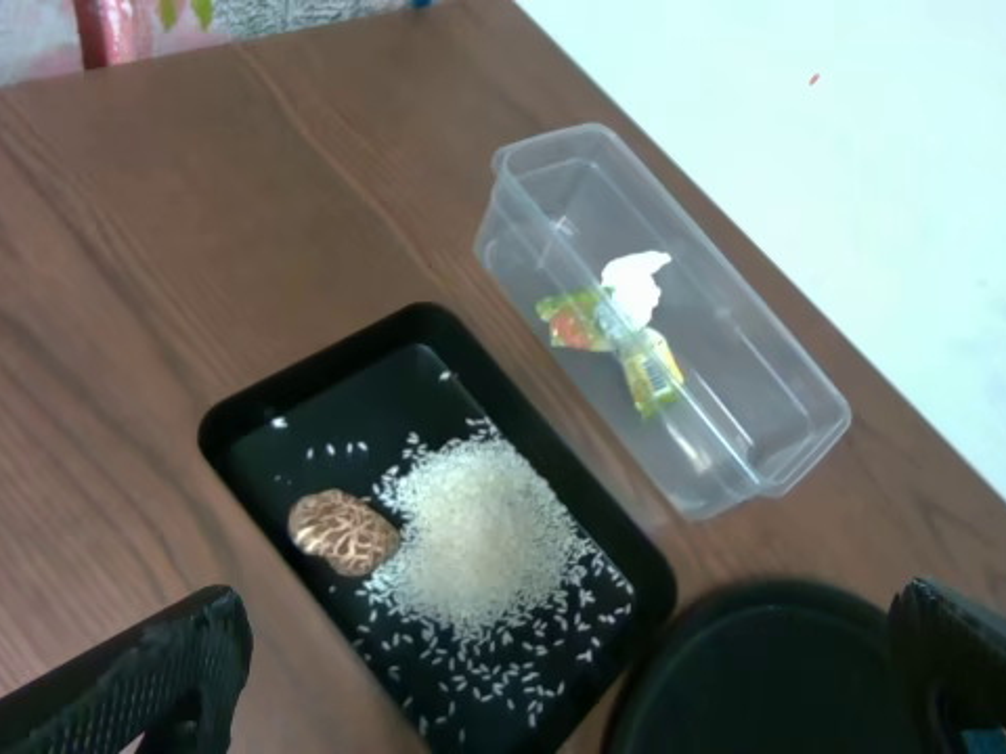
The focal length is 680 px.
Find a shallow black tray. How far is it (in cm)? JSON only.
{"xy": [363, 394], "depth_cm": 46.5}
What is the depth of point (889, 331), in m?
0.701
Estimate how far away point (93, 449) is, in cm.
38.6
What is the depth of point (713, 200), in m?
0.753
